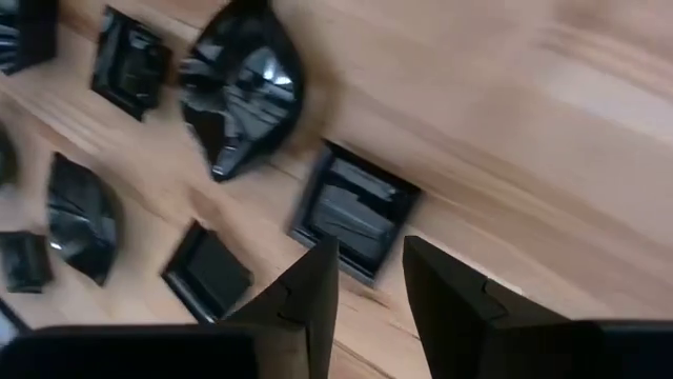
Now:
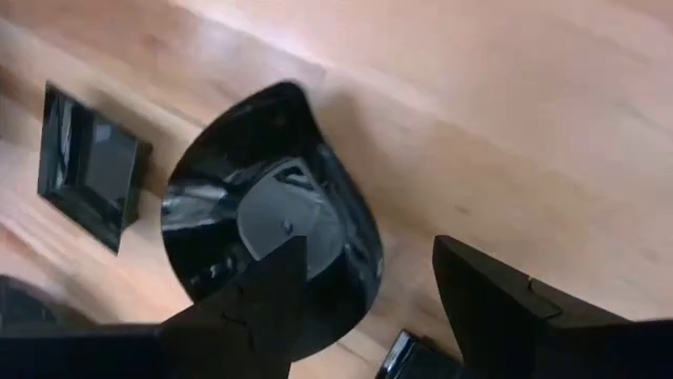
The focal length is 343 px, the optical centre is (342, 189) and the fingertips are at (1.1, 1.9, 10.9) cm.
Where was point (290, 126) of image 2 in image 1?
[259, 20]
